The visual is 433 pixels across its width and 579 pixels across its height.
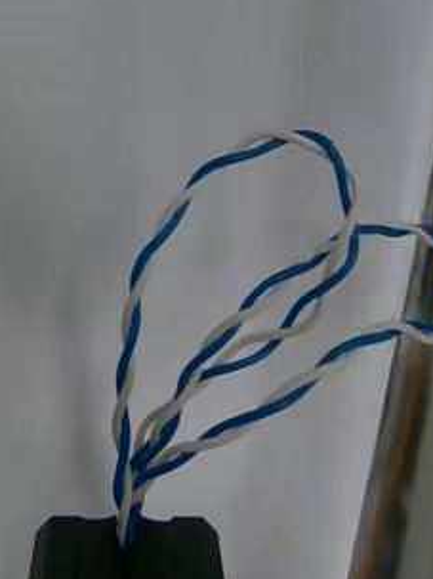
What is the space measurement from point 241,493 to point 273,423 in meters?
0.017

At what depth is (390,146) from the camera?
0.126 meters

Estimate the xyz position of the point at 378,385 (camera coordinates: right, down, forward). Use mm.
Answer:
(29, 17, 147)

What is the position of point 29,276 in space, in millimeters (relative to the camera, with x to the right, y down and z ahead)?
(-32, -2, 127)

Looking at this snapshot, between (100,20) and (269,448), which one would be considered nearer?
(100,20)

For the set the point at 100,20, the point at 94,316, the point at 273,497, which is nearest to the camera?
the point at 100,20

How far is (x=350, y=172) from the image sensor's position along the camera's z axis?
0.127m

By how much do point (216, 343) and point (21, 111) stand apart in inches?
2.10

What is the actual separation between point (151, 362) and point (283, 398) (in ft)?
0.084

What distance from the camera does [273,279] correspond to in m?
0.134

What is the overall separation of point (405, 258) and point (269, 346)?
0.028 metres

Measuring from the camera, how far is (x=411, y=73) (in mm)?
121

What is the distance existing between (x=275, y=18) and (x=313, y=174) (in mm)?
27

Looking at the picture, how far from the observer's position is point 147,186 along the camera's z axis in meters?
0.123

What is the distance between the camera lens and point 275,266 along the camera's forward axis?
0.133 m

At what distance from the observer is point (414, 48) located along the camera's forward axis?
0.119 meters

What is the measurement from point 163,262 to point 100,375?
0.080ft

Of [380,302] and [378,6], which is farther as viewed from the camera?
[380,302]

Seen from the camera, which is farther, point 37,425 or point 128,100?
point 37,425

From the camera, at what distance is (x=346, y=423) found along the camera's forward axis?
149mm

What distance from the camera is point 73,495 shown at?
0.148 m

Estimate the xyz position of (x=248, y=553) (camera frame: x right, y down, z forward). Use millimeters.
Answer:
(6, 52, 160)

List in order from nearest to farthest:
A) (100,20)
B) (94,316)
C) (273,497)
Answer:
(100,20)
(94,316)
(273,497)
